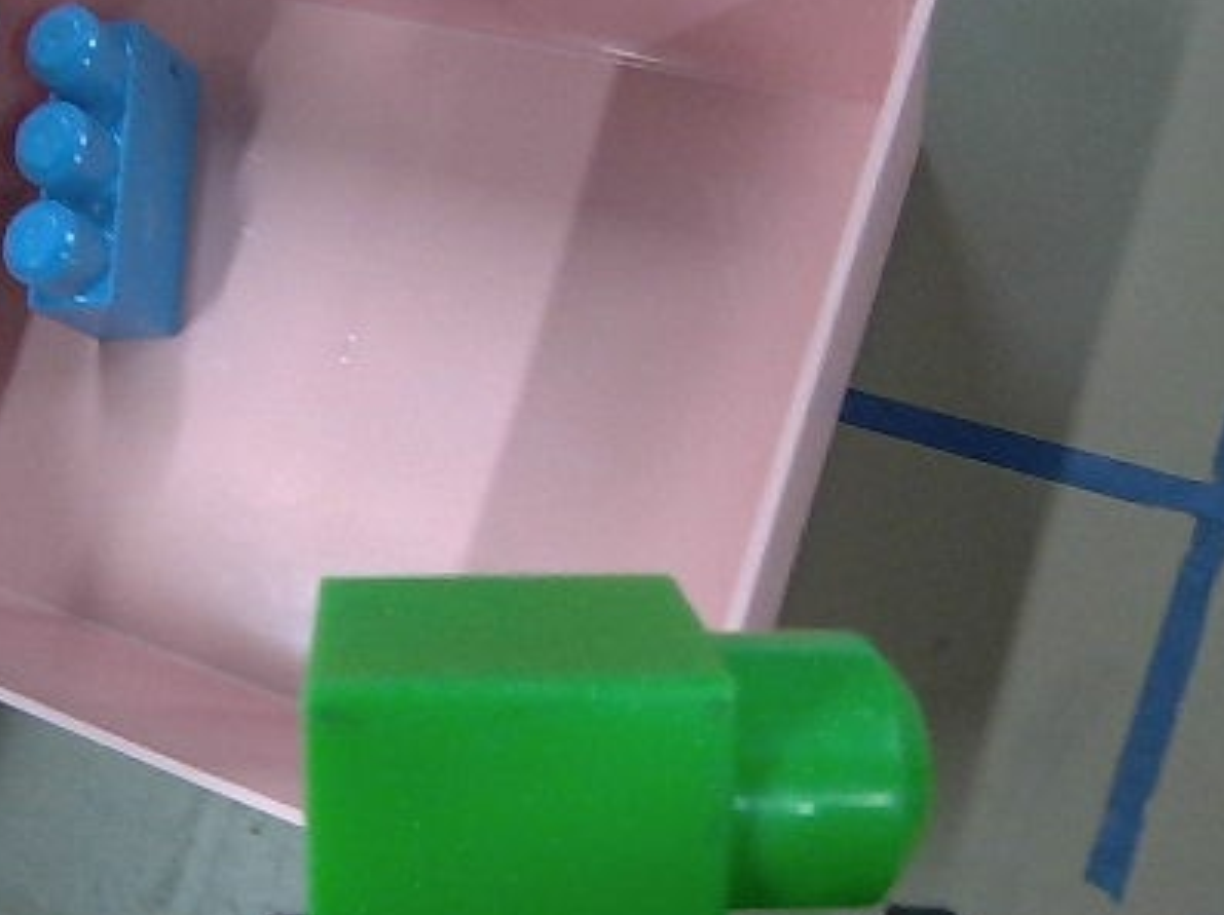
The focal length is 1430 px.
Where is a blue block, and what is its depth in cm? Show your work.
Position in the image: (106, 152)
Opposite edges: (90, 333), (112, 23)
Apparent size = √((112 − 90)² + (333 − 23)²) = 311 px
True size ≈ 9.8 cm
Distance = focal length × true size / apparent size = 1430 × 9.8 / 311 = 45.1 cm
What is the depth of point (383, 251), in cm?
46.0
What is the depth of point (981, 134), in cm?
40.8
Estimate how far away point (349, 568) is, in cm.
44.7
